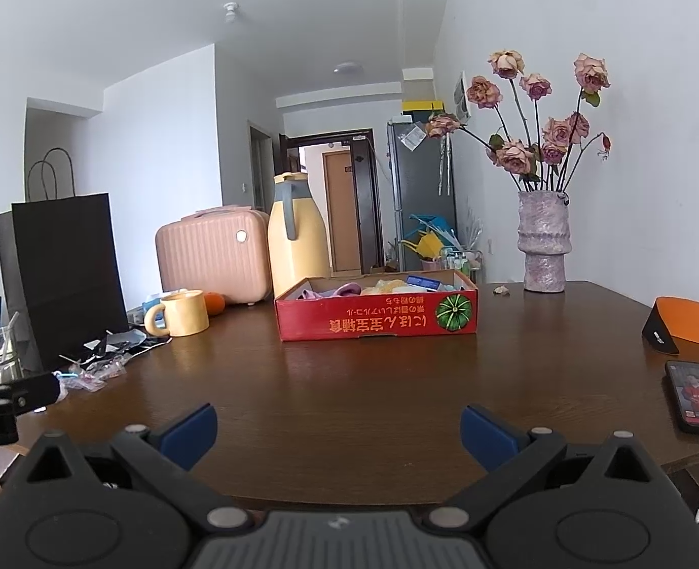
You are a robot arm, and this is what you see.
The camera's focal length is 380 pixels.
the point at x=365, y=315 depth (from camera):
60 cm
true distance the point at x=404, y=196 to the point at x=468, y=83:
138 cm
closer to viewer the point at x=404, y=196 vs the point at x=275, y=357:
the point at x=275, y=357
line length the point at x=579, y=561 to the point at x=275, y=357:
55 cm
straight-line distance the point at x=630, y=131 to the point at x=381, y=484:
88 cm
